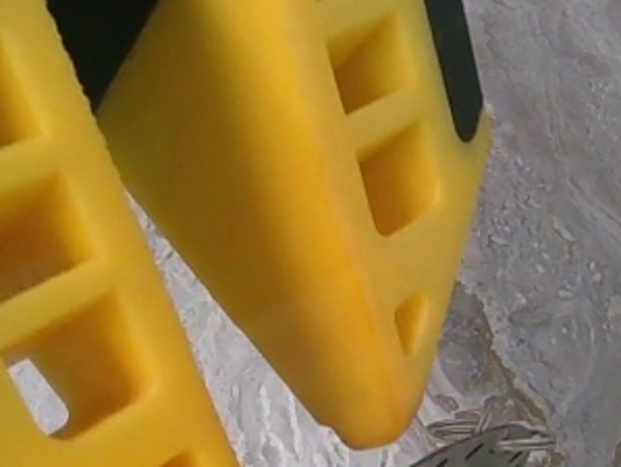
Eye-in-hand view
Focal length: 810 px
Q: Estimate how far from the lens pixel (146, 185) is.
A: approximately 11.1cm
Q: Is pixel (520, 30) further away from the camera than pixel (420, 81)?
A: yes
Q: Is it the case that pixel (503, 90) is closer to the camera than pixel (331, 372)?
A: no
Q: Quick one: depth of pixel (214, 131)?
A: approximately 9.2cm
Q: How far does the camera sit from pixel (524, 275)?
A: approximately 35.6cm
